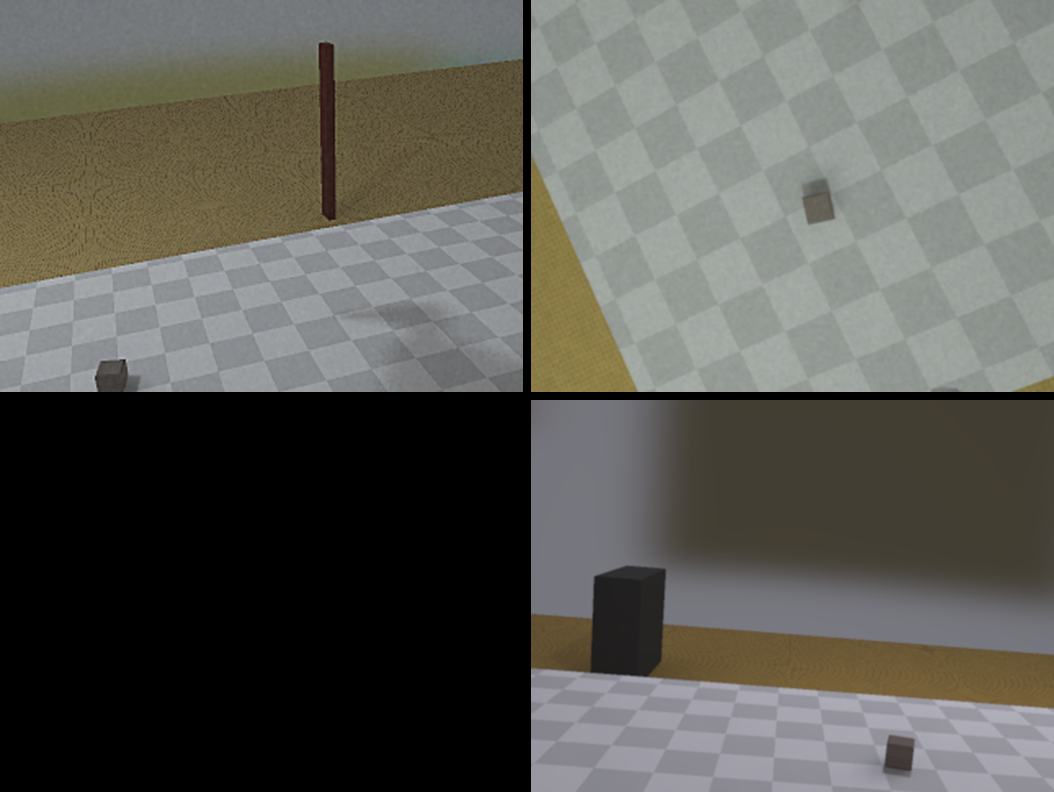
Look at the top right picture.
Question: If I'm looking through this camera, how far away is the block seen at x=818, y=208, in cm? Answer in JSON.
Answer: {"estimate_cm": 39.0}

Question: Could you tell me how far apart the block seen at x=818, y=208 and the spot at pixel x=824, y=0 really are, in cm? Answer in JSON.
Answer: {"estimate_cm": 16.0}

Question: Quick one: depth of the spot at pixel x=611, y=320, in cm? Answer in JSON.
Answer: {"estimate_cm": 43.0}

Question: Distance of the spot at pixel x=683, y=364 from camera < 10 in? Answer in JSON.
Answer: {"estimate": false}

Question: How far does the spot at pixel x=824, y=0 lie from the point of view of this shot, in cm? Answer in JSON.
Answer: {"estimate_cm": 40.7}

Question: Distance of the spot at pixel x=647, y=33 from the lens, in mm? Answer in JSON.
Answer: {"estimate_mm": 424}

